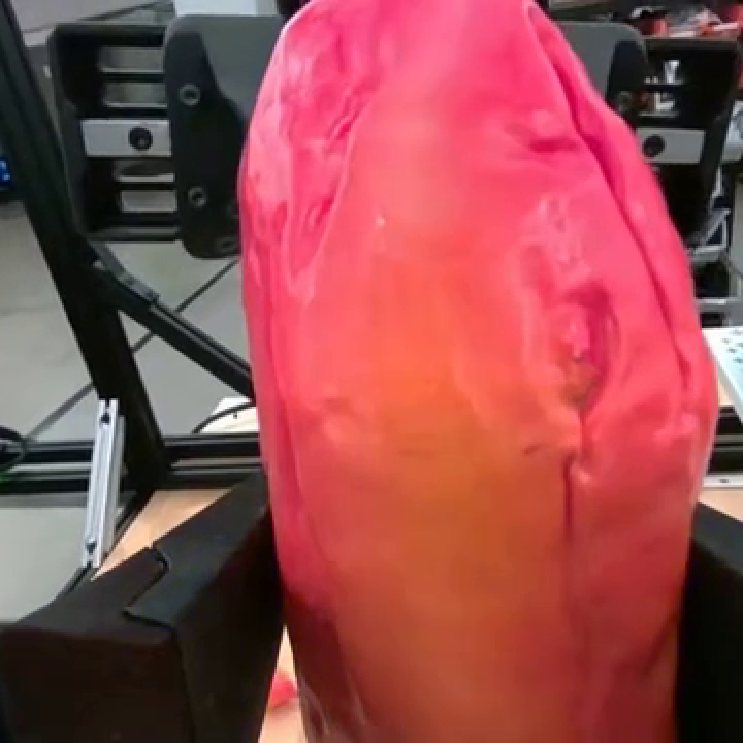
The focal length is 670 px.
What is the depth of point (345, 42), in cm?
7.3
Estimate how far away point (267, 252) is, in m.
0.078
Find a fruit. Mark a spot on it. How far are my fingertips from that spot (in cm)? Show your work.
Where the fingertips would meet: pixel (439, 490), depth ≈ 10.9 cm
Fruit: pixel (475, 353), depth ≈ 6.7 cm
Ahead = object depth - fingertip depth = 6.7 - 10.9 = -4.2 cm
Right of the fingertips ≈ 0.0 cm
Down from the fingertips ≈ -2.1 cm
Distance = √(ahead² + right² + down²) = √((-4.2)² + 0.0² + (-2.1)²) = 4.7 cm
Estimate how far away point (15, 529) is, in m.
2.115
